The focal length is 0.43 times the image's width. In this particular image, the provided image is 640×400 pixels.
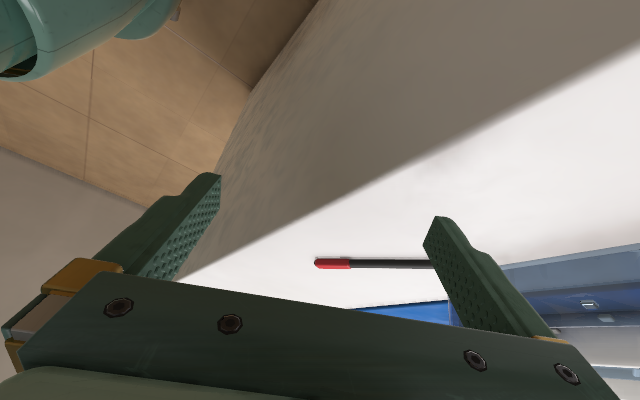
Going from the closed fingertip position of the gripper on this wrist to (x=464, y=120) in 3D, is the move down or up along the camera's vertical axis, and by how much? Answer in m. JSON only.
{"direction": "up", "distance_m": 0.047}

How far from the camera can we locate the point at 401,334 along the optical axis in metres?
0.062

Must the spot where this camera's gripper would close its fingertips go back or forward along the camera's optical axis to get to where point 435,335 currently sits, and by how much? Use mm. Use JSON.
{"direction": "back", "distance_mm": 89}

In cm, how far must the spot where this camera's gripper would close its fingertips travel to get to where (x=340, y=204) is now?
6.5

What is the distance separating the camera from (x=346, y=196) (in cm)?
20.8

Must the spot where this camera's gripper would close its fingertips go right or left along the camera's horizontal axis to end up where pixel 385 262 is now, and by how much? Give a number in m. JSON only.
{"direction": "right", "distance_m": 0.060}

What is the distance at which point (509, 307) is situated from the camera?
9.7 centimetres

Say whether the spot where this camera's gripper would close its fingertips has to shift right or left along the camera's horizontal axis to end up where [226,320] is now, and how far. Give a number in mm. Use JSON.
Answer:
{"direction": "left", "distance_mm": 22}

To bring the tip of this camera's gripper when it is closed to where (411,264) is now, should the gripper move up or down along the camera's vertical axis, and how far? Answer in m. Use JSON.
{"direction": "down", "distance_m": 0.054}

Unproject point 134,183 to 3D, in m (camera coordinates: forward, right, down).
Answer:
(1.776, -1.138, -0.101)

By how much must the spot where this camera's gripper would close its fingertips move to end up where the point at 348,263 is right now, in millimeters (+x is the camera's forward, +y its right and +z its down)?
(144, 25, 59)

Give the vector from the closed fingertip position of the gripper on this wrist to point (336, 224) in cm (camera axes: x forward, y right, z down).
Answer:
(9.1, 1.0, 1.4)

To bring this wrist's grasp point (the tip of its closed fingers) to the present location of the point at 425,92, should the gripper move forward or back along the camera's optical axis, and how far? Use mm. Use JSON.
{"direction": "forward", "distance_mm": 34}

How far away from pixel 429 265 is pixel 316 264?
11.4 cm

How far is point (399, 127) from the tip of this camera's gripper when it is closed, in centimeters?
8.3

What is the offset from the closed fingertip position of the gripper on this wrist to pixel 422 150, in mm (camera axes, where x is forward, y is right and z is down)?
(11, 54, -34)

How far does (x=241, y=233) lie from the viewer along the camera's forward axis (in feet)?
1.175

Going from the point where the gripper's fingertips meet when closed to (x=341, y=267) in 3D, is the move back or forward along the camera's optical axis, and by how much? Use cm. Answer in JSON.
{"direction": "forward", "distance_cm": 14.9}
